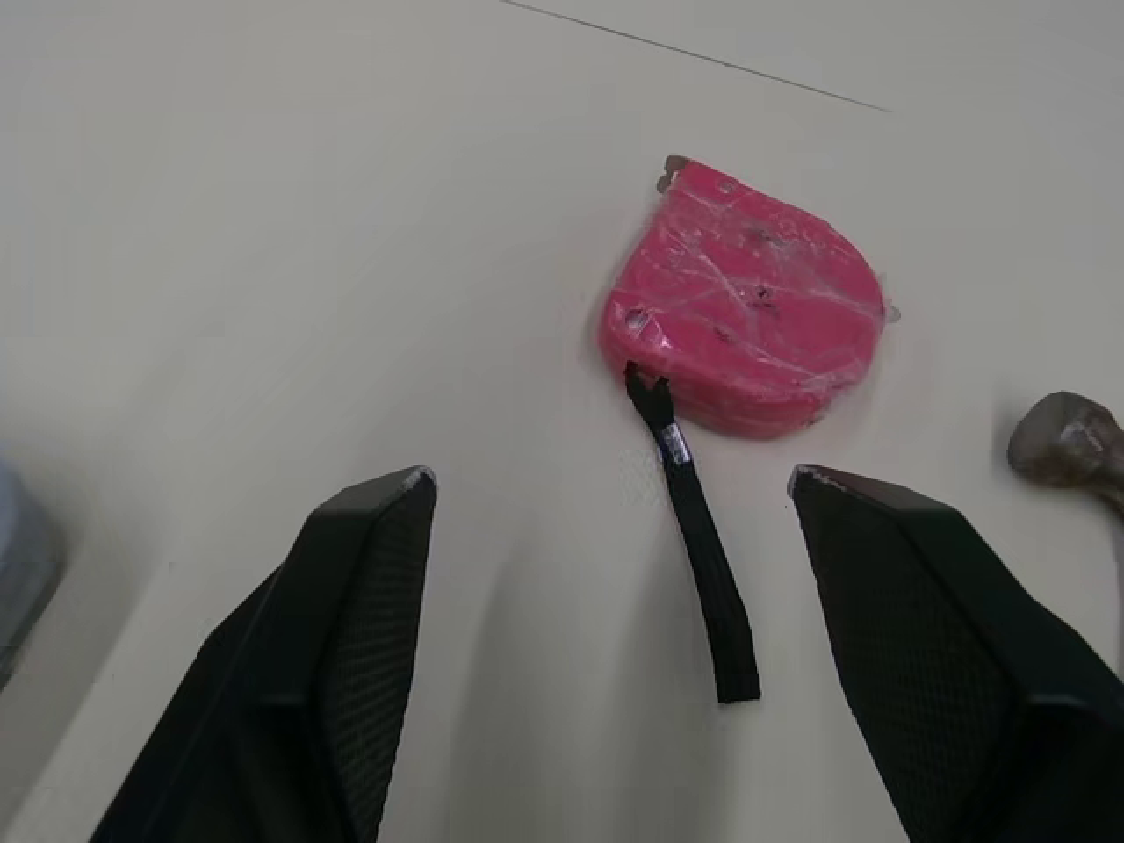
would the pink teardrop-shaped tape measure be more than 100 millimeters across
no

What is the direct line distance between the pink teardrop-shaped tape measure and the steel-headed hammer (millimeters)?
73 millimeters

